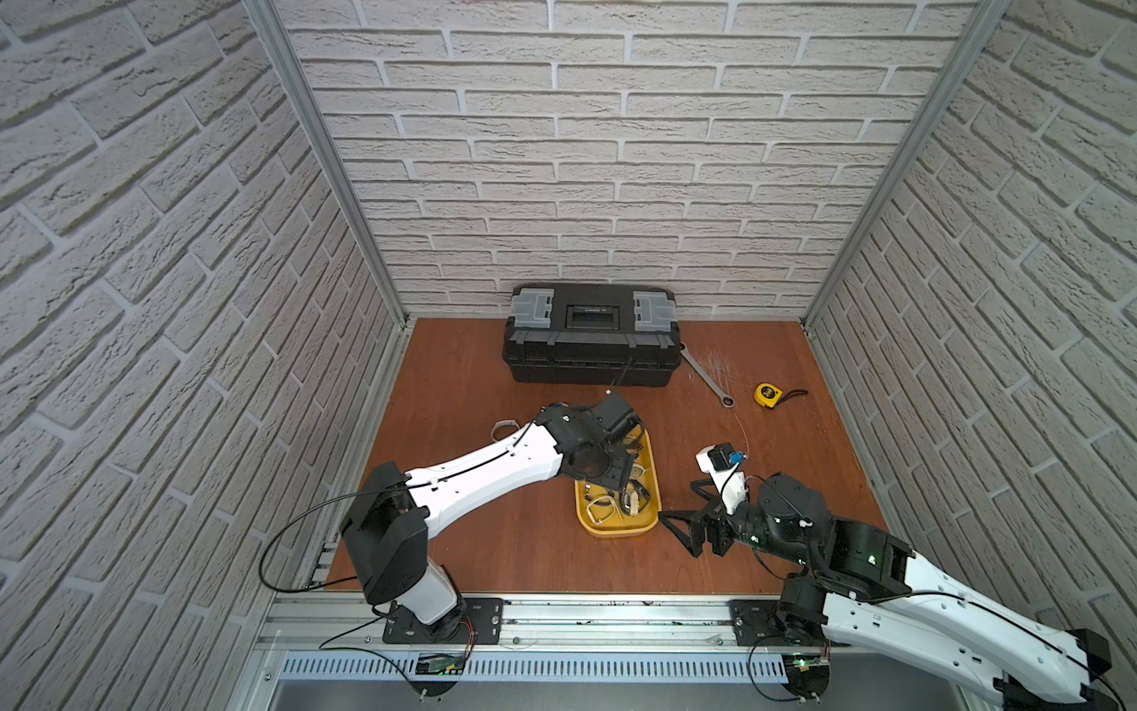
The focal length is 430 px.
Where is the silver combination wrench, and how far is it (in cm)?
(727, 401), 105.4 cm
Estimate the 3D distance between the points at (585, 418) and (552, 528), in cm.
35.7
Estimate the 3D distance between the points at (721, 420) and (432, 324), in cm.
82.5
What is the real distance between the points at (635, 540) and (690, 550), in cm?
26.4
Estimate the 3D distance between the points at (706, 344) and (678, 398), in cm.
20.1
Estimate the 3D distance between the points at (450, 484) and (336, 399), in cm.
64.1
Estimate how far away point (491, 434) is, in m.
0.981
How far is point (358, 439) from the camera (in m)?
1.038
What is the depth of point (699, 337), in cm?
119.9
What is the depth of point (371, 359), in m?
1.118
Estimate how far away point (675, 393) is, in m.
1.072
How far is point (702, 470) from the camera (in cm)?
62.0
